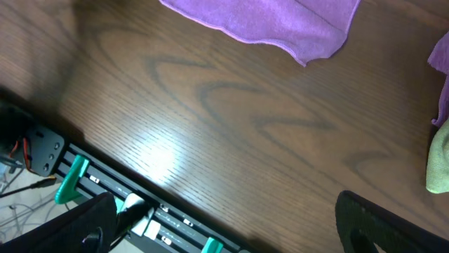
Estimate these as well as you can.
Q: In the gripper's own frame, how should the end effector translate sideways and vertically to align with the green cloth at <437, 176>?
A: Right: 26.9 centimeters, down: 10.5 centimeters
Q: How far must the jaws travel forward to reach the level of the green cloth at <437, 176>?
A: 16.2 centimeters
